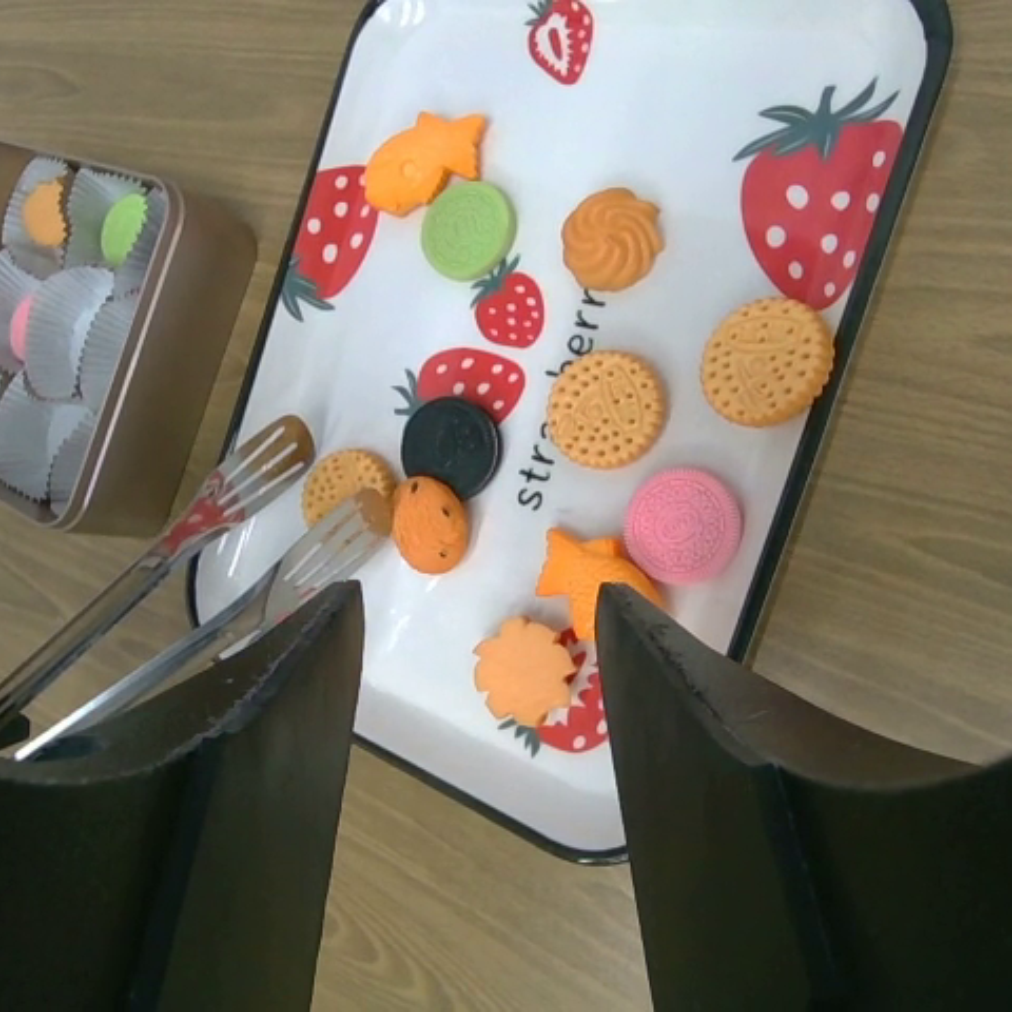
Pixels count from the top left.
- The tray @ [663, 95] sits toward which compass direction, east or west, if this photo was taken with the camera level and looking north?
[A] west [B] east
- B
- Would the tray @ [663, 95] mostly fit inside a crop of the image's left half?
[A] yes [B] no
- B
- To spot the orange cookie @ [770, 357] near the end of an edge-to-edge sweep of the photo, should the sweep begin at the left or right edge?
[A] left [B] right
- A
